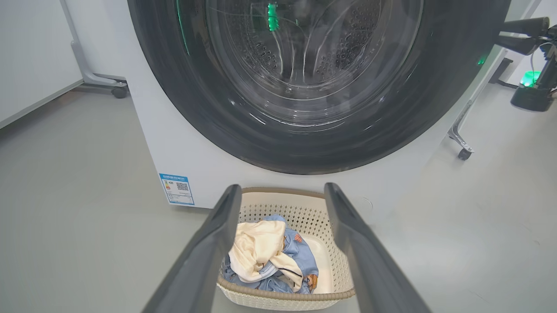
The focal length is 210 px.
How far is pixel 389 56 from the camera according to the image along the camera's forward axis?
32.4 cm

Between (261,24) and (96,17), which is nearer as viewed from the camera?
(261,24)

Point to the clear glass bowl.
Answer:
(305, 99)

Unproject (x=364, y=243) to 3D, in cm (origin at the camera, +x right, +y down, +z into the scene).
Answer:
(2.9, 2.6, 7.3)

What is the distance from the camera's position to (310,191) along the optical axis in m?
0.500

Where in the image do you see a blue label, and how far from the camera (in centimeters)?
(176, 190), 52.2 centimeters

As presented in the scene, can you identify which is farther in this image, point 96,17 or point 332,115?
point 96,17

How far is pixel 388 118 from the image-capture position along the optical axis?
0.346 metres

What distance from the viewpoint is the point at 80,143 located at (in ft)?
2.362

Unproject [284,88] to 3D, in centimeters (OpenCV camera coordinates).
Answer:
(1.0, -14.6, 39.0)

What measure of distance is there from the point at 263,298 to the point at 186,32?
0.406m

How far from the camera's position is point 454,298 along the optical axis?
48.9 cm

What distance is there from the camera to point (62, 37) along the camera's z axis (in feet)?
2.606

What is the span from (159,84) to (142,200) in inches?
15.35

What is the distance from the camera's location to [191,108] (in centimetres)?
35.1

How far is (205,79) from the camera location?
0.330 metres

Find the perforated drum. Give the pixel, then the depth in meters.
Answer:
[348,47], 0.346 meters

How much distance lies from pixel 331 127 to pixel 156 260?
1.557 feet

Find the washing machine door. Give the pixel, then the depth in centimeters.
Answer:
(200,117), 36.1 centimeters

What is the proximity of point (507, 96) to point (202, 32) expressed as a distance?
307.9 cm

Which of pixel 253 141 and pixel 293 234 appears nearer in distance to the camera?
pixel 253 141
